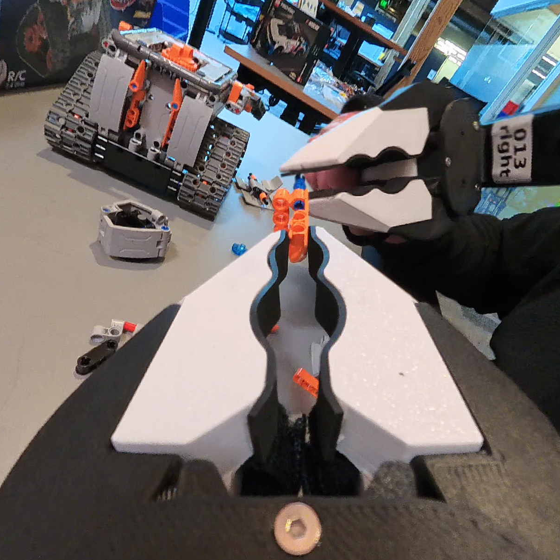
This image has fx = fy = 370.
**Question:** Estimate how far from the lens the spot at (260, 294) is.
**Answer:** about 0.098 m

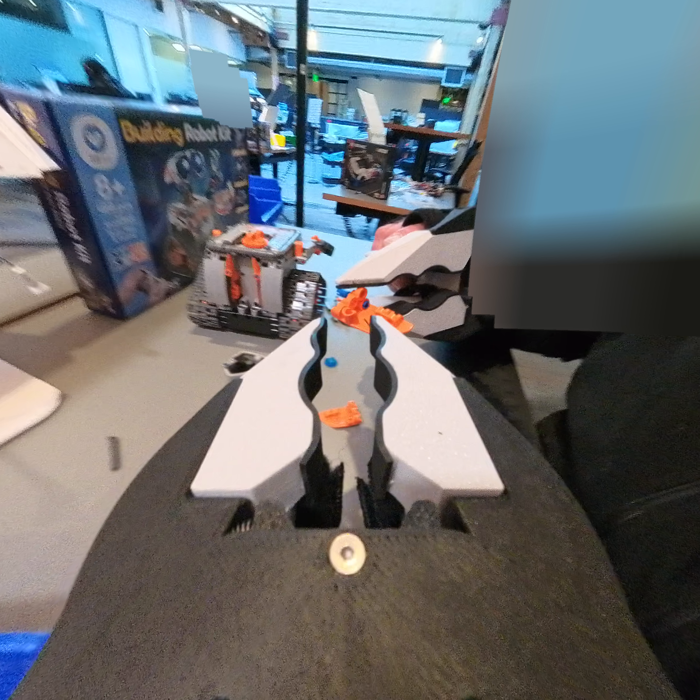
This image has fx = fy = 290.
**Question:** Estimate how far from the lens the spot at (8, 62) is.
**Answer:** about 4.144 m

